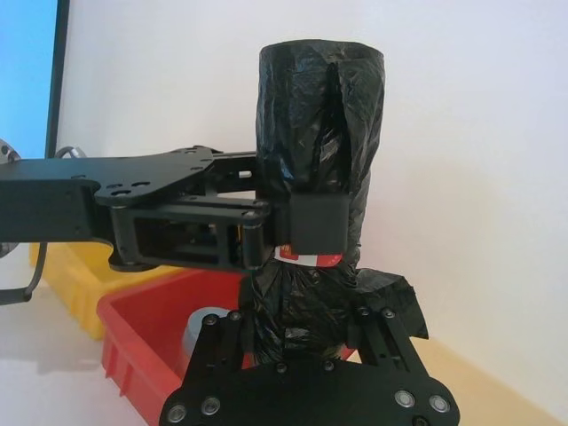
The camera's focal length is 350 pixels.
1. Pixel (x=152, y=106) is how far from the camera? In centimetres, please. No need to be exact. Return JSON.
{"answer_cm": 60}
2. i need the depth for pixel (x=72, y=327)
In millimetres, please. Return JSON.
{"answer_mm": 337}
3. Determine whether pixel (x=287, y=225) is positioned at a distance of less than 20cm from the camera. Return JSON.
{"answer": true}
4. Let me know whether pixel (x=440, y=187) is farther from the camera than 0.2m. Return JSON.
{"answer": true}
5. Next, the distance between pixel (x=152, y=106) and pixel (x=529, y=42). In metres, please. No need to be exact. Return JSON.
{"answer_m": 0.54}
